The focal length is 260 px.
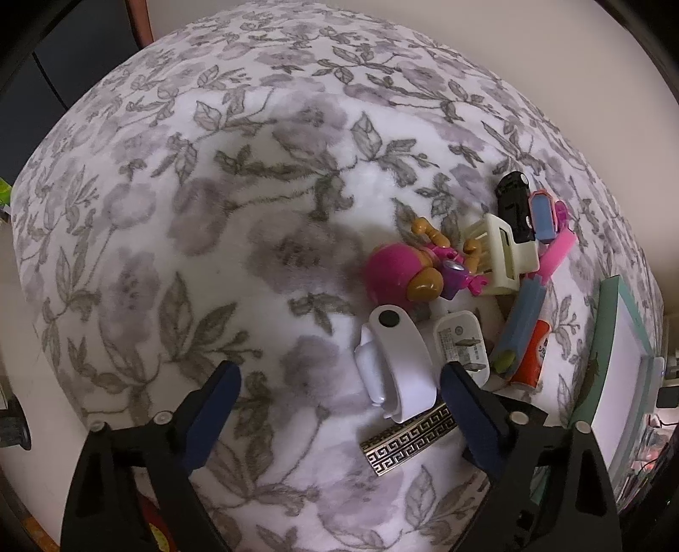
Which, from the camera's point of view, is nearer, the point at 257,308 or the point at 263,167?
the point at 257,308

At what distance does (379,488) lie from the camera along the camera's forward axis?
0.439 ft

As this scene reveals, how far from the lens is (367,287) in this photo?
0.463 feet

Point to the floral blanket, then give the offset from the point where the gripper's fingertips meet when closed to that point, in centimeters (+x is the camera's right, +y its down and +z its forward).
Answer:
(170,212), offset (-12.3, -9.3, 2.7)

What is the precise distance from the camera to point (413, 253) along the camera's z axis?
5.24 inches

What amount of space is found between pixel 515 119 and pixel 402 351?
0.368 metres

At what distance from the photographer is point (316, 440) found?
0.451ft

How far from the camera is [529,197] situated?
150 mm

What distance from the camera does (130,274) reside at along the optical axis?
14.4cm

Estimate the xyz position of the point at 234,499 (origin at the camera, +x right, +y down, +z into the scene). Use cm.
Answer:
(-6.8, 13.6, 12.0)

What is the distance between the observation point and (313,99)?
0.606ft

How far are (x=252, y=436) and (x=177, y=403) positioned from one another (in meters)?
0.053

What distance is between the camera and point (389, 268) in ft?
0.430

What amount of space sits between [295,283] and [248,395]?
0.243 ft

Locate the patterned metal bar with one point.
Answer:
(409,441)

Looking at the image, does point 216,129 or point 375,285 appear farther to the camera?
point 216,129

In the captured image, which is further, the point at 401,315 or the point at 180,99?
the point at 180,99

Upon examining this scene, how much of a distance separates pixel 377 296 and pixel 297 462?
111mm

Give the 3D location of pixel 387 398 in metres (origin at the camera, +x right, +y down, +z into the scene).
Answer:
(0.029, 0.064, 0.144)
